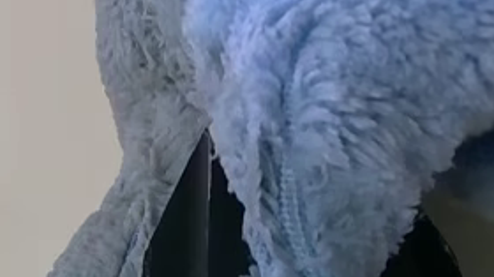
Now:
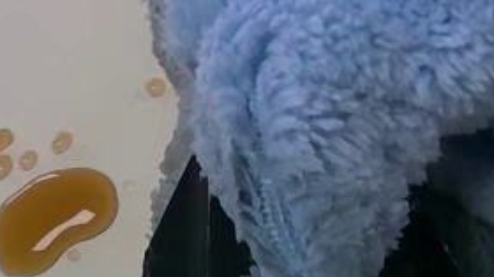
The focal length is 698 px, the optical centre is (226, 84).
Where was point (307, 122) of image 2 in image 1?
moved
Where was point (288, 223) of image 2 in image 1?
moved
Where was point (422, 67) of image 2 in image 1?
moved
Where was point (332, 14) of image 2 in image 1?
moved
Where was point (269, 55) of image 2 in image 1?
moved
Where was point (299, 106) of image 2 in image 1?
moved
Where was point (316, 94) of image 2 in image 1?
moved
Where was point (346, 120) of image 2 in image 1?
moved
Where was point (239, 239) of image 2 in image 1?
on the gripper
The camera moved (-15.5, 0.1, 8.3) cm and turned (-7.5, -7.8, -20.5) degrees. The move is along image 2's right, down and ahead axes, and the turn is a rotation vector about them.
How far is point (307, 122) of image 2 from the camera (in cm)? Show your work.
In image 1: it moved, so can't triangulate
Depth by eye ≈ 7.4 cm
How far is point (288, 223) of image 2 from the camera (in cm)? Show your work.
In image 1: it moved, so can't triangulate
Depth by eye ≈ 7.7 cm
